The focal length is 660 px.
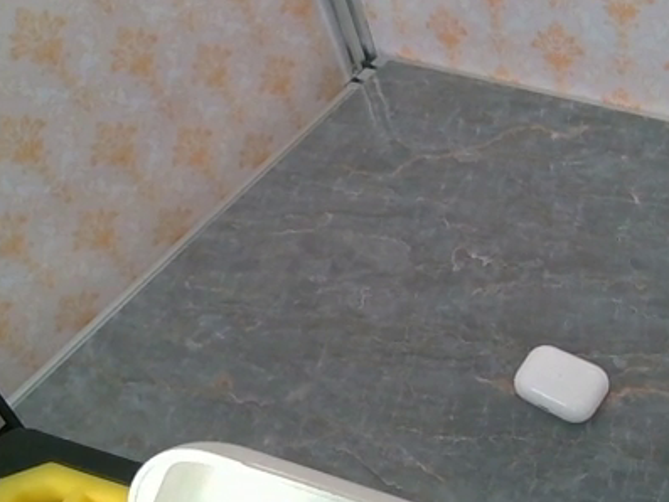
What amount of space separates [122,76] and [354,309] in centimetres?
34.8

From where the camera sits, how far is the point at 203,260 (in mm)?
685

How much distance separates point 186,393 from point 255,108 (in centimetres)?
38.9

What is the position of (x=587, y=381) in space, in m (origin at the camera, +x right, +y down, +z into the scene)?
(0.170, 0.088, 0.429)

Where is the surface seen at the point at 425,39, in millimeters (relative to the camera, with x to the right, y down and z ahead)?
(110, -251, 798)

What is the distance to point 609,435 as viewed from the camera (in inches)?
16.48

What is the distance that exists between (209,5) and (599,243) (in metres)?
0.481

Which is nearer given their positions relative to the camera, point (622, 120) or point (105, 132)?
point (622, 120)

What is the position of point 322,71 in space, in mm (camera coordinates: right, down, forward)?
(-14, -231, 873)

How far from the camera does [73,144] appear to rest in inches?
26.86

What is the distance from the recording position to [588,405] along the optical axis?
42.1 centimetres

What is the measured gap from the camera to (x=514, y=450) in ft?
1.424

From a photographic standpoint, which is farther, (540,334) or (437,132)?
(437,132)

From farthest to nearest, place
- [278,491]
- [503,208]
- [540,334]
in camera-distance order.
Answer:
[503,208], [540,334], [278,491]

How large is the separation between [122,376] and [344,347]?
21.7 cm

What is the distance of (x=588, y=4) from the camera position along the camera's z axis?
610 mm

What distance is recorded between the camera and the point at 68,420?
1.954ft

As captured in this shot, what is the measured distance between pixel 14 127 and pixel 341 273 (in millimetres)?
335

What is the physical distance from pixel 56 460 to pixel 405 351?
1.307 ft

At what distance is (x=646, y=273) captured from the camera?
49.4 centimetres

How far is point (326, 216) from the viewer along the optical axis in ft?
2.184

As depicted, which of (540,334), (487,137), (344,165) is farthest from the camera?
(344,165)

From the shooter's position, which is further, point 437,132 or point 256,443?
point 437,132
